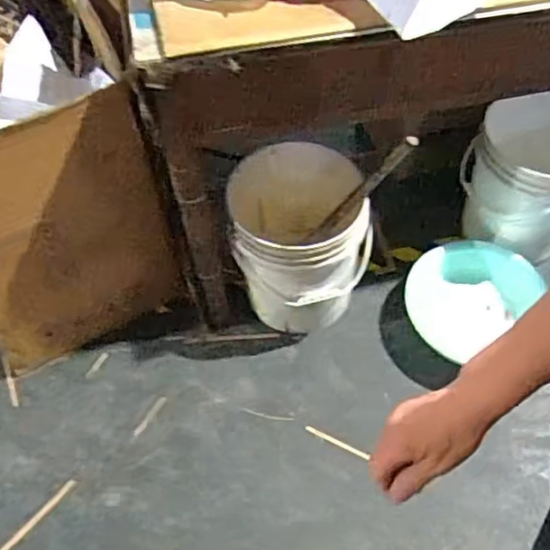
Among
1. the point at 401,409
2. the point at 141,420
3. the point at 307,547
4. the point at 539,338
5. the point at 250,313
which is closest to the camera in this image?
the point at 539,338

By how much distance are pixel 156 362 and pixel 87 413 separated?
0.611ft

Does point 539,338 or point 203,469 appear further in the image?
point 203,469

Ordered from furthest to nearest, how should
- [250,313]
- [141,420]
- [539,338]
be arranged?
[250,313] → [141,420] → [539,338]

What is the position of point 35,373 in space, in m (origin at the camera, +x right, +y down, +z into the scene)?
(-0.560, 0.229, 1.595)

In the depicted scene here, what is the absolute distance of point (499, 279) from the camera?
1.682m

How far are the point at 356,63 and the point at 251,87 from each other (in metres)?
0.189

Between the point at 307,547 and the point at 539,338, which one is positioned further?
the point at 307,547

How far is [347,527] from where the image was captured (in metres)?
1.390

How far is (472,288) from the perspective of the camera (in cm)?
168.4

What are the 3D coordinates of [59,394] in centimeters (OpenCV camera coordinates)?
(-50.3, 27.8, 158.8)

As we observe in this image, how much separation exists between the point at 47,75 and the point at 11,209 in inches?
14.06

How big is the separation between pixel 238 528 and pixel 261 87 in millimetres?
905

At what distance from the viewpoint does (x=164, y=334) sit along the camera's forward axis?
165.9 cm

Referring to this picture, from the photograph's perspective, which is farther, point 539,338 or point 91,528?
point 91,528

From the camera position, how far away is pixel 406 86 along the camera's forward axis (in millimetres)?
1188

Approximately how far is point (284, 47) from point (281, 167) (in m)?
0.706

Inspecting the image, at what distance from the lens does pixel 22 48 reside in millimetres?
1386

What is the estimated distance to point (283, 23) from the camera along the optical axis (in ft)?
3.360

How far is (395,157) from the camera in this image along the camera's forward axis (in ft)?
4.322

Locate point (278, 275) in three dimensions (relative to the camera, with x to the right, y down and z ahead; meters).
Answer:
(0.009, 0.000, 1.448)

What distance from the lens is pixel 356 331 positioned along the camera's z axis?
5.393 ft
